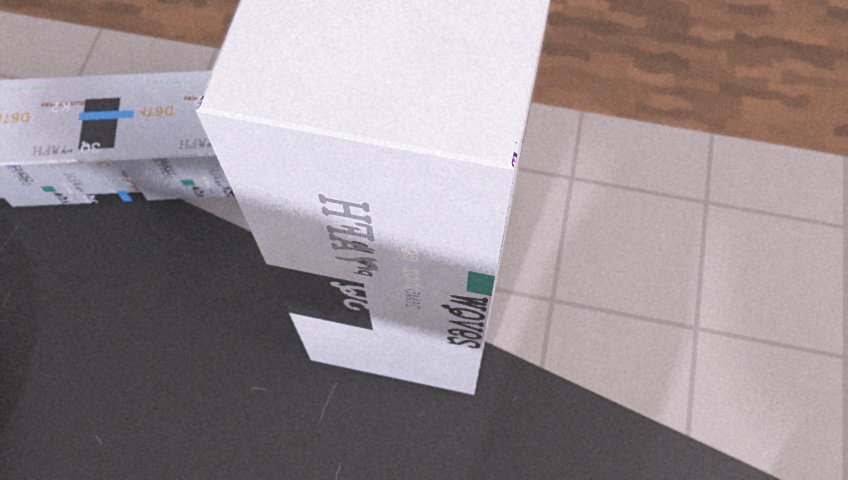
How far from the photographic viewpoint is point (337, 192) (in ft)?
0.598

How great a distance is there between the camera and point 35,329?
325 millimetres

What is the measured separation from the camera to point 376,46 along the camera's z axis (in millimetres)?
169

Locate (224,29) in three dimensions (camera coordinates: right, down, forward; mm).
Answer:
(-367, -387, 1518)

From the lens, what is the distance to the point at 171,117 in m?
0.325

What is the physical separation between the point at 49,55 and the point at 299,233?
23.9 cm

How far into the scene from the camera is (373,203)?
183mm

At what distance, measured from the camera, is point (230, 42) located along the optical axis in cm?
17.0

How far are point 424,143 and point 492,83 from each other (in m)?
0.019

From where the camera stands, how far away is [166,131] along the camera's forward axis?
32.2 centimetres

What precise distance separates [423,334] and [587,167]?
132mm

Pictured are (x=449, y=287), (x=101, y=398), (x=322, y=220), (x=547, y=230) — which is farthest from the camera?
(x=547, y=230)

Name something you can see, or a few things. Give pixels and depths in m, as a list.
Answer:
- box (379, 167): 0.168 m

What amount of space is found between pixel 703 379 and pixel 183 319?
20.3 centimetres

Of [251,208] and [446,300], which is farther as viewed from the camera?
[446,300]

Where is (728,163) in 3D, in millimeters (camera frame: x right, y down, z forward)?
(131, -33, 354)

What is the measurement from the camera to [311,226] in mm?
202

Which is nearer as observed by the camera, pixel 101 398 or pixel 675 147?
pixel 101 398
